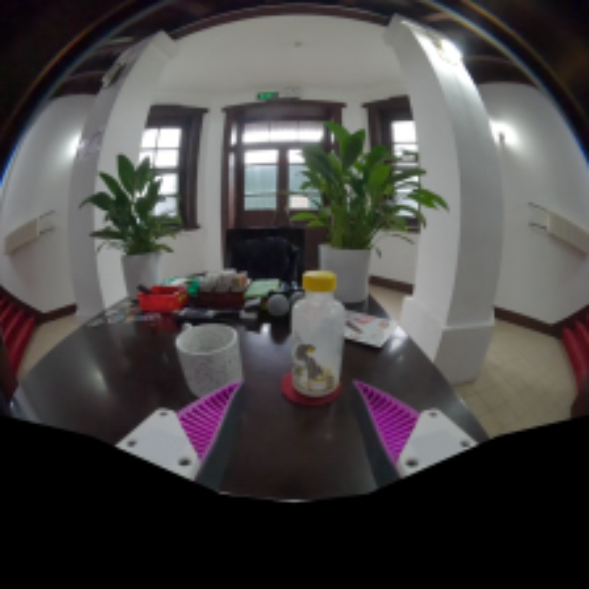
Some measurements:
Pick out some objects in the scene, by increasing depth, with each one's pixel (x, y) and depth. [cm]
clear bottle: [316, 319]; 26.1 cm
white speckled mug: [211, 356]; 26.5 cm
red coaster: [287, 385]; 32.4 cm
white paper booklet: [366, 329]; 49.8 cm
red plastic basket: [166, 298]; 56.3 cm
green potted plant: [132, 227]; 58.9 cm
green potted plant: [361, 198]; 61.1 cm
black chair: [264, 253]; 108.5 cm

